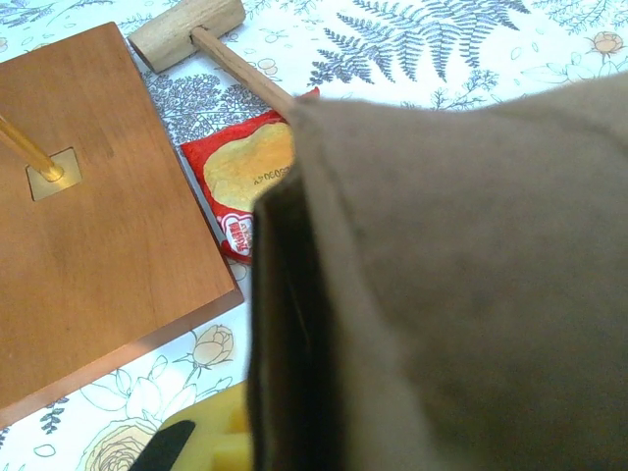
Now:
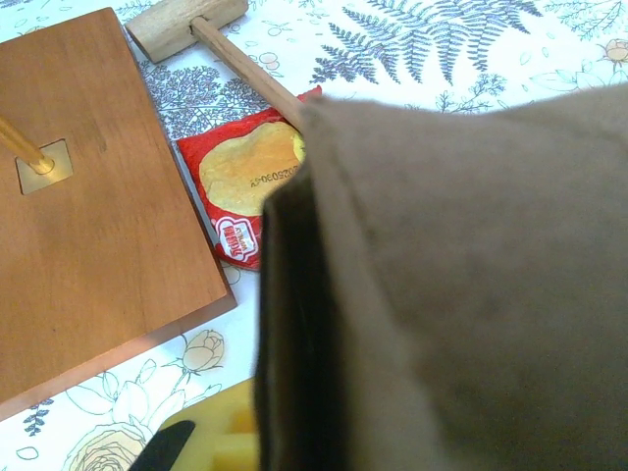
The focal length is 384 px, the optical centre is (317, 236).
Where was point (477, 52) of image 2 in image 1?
[469, 50]
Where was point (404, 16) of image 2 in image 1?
[397, 18]
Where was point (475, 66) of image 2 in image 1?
[467, 63]
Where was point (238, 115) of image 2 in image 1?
[240, 118]
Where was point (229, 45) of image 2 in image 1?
[228, 52]
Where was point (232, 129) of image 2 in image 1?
[233, 131]
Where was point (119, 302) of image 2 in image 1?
[130, 300]
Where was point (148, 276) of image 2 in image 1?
[157, 274]
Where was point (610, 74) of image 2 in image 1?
[599, 65]
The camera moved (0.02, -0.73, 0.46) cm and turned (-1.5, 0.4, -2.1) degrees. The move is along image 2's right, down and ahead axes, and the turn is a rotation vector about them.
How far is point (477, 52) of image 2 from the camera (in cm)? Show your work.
In image 1: (469, 50)
Lens distortion: small
Without the rotation = (469, 50) rotated by (1.5, -0.4, 2.1) degrees = (475, 44)
Parallax in y = 44 − 52 = -8 px, too small to triangulate
Estimated depth ≈ 23.2 cm
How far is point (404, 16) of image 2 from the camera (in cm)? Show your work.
In image 1: (397, 18)
Lens distortion: small
Without the rotation = (397, 18) rotated by (1.5, -0.4, 2.1) degrees = (404, 8)
Parallax in y = 8 − 16 = -8 px, too small to triangulate
Estimated depth ≈ 24.8 cm
